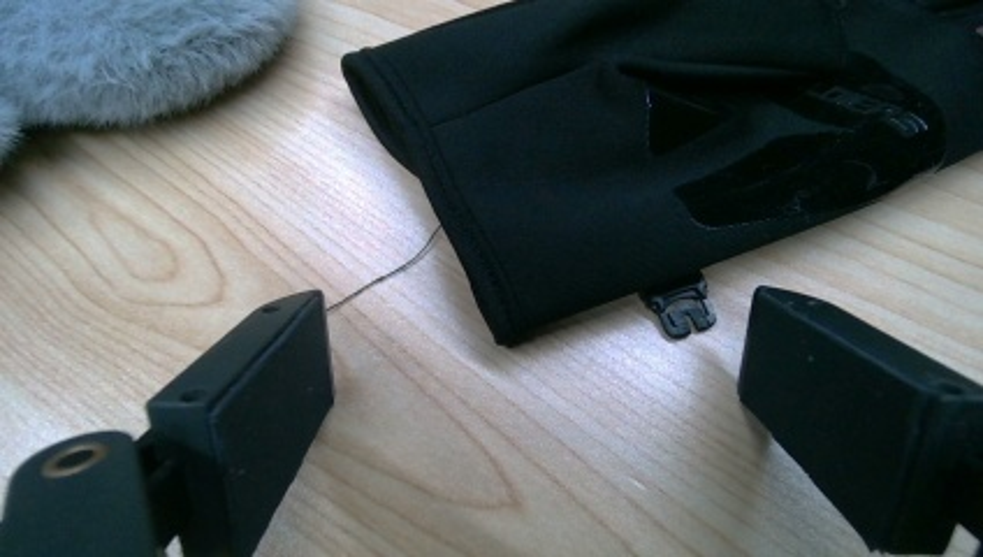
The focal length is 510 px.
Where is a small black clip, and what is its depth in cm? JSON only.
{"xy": [680, 307], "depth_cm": 10.7}
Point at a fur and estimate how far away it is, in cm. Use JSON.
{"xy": [110, 63], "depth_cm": 12.2}
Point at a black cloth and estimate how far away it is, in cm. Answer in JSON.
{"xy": [629, 135], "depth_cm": 11.6}
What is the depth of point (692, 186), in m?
0.111
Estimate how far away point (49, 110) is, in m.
0.124
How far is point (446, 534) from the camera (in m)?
0.088
